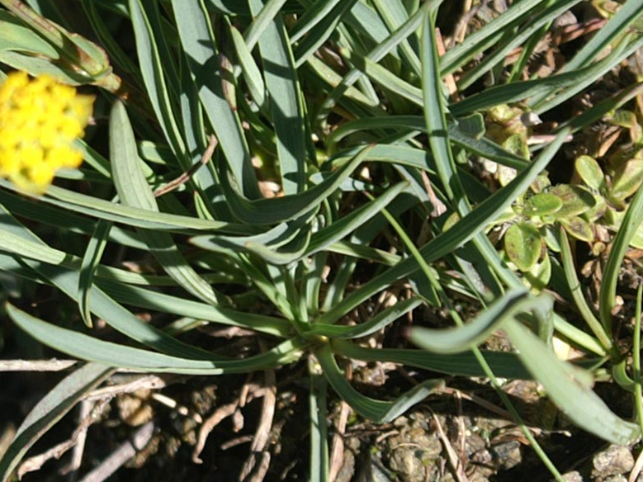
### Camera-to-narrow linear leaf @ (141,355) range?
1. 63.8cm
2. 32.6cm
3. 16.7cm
3

